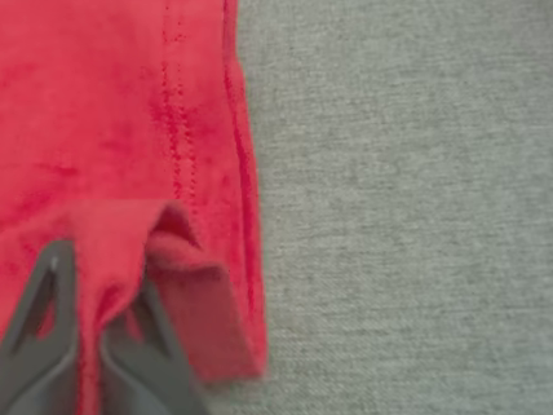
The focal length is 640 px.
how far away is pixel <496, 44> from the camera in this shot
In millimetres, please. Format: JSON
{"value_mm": 204}
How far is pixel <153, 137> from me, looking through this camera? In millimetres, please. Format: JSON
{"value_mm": 175}
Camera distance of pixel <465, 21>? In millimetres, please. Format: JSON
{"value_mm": 209}
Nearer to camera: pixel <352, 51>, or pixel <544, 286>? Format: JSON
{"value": "pixel <544, 286>"}
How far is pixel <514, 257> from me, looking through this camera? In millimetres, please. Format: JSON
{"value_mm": 170}
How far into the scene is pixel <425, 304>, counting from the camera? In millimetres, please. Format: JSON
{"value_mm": 163}
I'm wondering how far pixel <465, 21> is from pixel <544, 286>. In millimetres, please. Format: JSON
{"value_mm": 83}
